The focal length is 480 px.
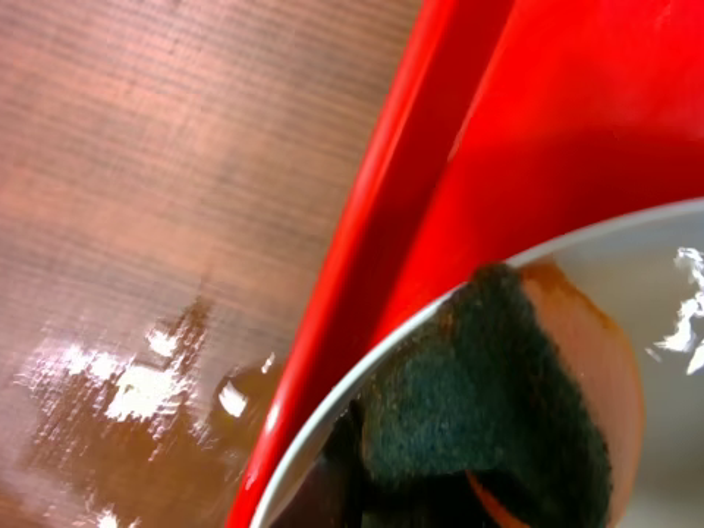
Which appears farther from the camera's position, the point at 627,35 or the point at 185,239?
the point at 185,239

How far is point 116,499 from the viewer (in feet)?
0.390

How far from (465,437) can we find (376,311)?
1.30 inches

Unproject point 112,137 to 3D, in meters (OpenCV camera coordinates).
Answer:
(-0.047, -0.025, 0.098)

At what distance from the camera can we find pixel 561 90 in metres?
0.084

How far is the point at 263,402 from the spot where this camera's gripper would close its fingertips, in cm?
3.0

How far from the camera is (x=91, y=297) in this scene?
10.7 centimetres

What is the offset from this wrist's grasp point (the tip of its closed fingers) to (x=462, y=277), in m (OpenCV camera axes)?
(0.015, -0.031, -0.002)

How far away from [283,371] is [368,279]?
3.1cm

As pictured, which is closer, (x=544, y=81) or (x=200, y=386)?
(x=544, y=81)

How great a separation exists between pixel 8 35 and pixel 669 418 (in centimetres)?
15.1

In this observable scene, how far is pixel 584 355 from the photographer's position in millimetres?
78

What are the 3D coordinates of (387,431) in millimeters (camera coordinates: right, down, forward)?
(5, 25, 70)

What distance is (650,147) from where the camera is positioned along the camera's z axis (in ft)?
0.276

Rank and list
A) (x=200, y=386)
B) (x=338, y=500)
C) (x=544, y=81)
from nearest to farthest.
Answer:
(x=338, y=500)
(x=544, y=81)
(x=200, y=386)

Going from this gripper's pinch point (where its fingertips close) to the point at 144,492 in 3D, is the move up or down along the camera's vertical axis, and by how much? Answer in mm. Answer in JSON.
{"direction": "down", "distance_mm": 21}

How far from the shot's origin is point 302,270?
100 mm

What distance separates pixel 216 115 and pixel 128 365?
59 millimetres

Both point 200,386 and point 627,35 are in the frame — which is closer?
point 627,35

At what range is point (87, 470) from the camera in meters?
0.118

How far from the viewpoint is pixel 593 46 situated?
8.2 centimetres

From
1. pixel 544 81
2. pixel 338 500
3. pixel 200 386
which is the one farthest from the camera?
pixel 200 386

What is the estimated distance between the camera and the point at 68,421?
115 millimetres

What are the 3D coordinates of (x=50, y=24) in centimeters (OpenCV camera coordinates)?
(-5.7, -4.6, 9.5)

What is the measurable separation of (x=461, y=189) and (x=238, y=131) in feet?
0.147

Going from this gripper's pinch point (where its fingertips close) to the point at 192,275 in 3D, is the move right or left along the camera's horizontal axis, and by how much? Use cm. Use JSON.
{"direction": "left", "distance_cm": 4.0}

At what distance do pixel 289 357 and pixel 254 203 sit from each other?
0.032 meters
